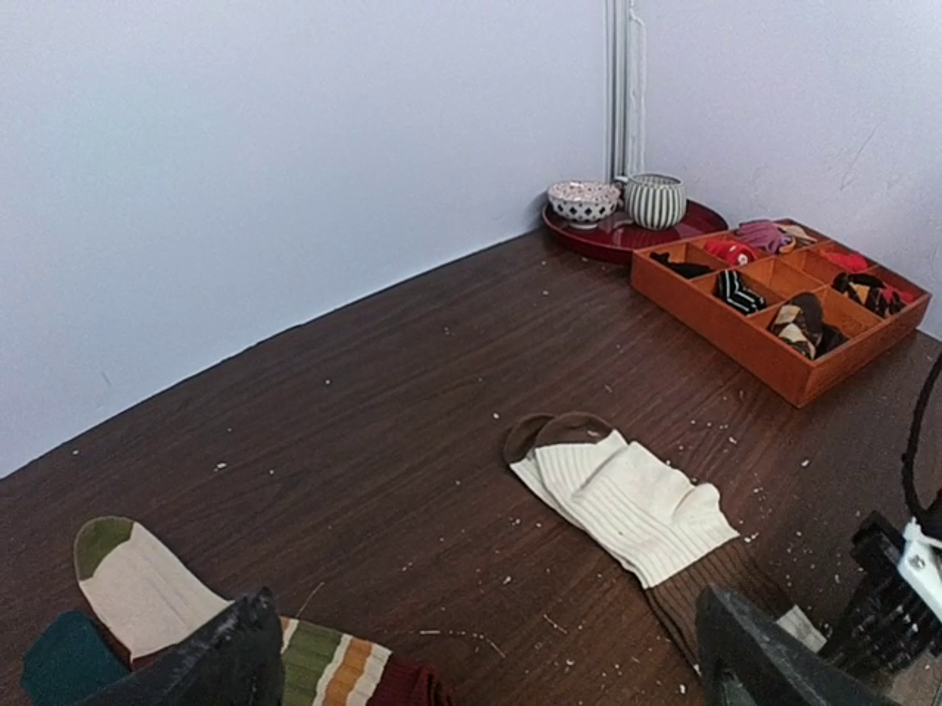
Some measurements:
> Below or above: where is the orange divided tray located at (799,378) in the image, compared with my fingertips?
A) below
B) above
B
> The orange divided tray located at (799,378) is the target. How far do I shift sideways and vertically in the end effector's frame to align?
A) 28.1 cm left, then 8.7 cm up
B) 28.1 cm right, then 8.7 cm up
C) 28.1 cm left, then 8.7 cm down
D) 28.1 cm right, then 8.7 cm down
D
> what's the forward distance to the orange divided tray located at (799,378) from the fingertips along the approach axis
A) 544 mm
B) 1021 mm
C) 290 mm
C
